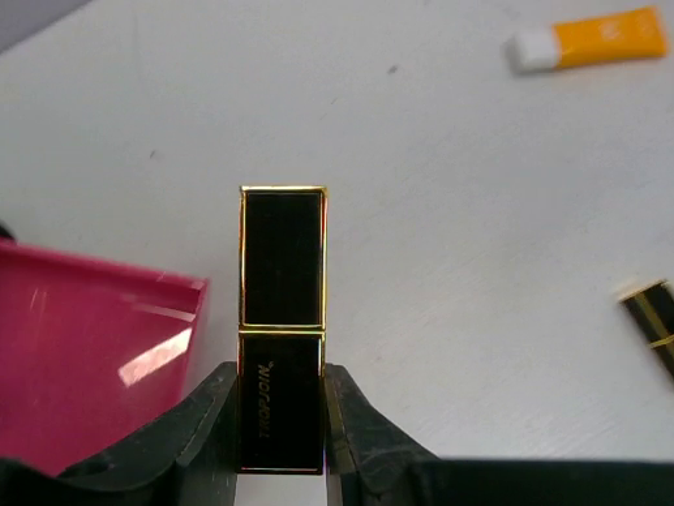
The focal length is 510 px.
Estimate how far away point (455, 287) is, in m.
0.371
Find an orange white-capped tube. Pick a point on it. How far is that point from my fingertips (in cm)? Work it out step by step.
Where the fingertips would meet: at (283, 375), depth ≈ 14.9 cm
Orange white-capped tube: at (622, 35), depth ≈ 39.0 cm
Ahead = object depth − fingertip depth = 39.0 − 14.9 = 24.1 cm
Right of the fingertips ≈ 25.2 cm
Down from the fingertips ≈ -23.4 cm
Total distance = √(ahead² + right² + down²) = √(24.1² + 25.2² + (-23.4)²) = 42.0 cm
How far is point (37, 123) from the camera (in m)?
0.425
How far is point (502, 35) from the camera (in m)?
0.416
